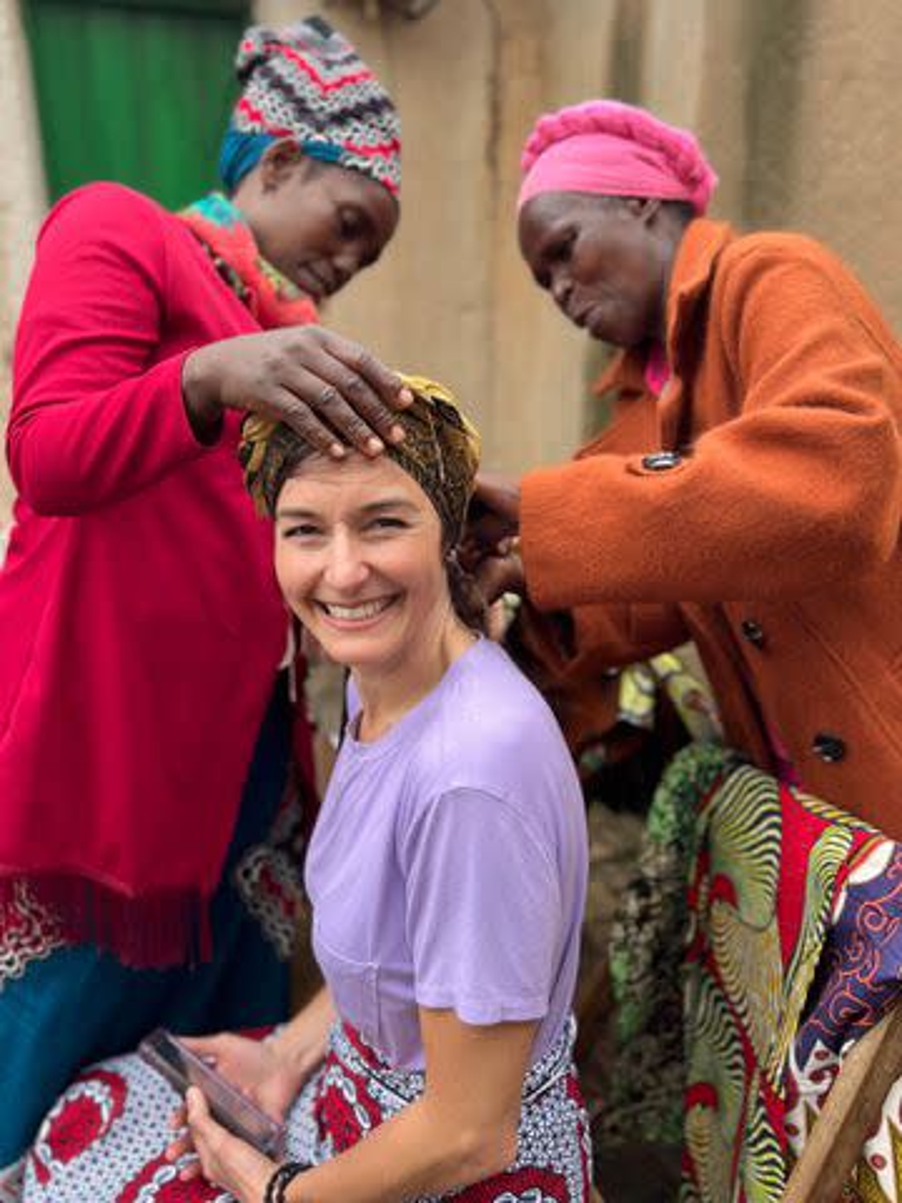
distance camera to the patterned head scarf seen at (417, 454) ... 1.1 meters.
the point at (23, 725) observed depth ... 1.3 meters.
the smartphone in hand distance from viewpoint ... 1.3 meters.
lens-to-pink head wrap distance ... 1.4 meters.
